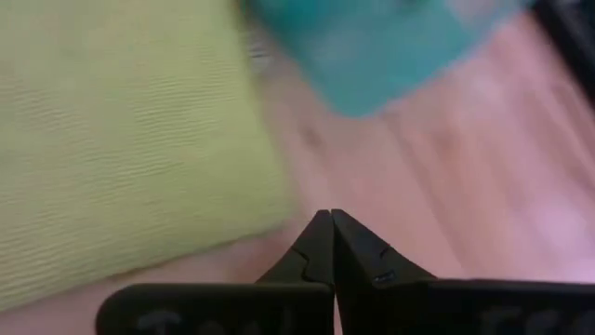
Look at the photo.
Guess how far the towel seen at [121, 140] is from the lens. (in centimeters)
Approximately 12.3 cm.
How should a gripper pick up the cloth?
Pinch a corner or a raised fold gently, then lift slowly so the cloth doesn't slip out.
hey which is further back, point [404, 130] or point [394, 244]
The farther one is point [404, 130].
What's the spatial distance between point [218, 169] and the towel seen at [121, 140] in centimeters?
~4.0 cm
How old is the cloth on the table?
The photo doesn't show how old the cloth is, so I can't tell.
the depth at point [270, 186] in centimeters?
It's about 14.1 cm away.
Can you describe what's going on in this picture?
This is a blurry close view of a light wood-toned surface with a yellowish-green cloth on the left and a teal item near the top. Black gripper parts show along the bottom edge, and there is something dark in the upper right corner.
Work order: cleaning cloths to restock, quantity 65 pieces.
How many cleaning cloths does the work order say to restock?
65 pieces
